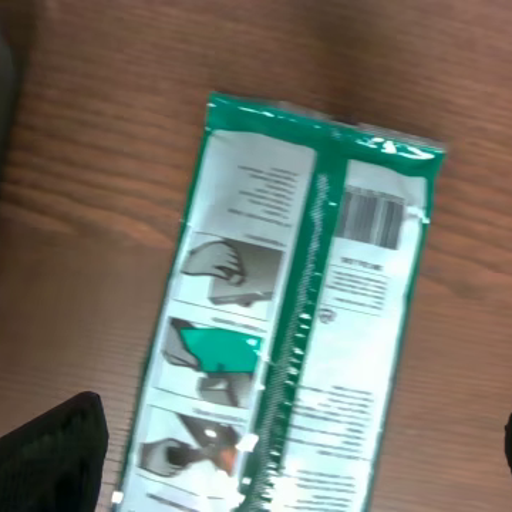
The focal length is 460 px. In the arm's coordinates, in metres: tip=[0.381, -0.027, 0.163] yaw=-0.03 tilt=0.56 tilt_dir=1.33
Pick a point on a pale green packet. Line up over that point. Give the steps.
Pale green packet: at (272, 363)
Spot straight below the gripper: (269, 345)
Offset right in the image ≈ 0.001 m
Offset up in the image ≈ -0.009 m
Image right, in the arm's axes = (cos(yaw), sin(yaw)) = (cos(-0.03), sin(-0.03)) = (1.000, -0.030)
Image up, in the arm's axes = (-sin(yaw), cos(yaw)) = (0.030, 1.000)
Move = offset right · image right + offset up · image up = 0.001 · (1.000, -0.030) + (-0.009) · (0.030, 1.000) = (0.001, -0.009) m
New position = tip + move = (0.381, -0.027) + (0.001, -0.009) = (0.382, -0.036) m
Distance to move = √(0.001² + (-0.009)²) = 0.009 m
Lined up already (within 0.02 m)? 0.009 < 0.02, so yes
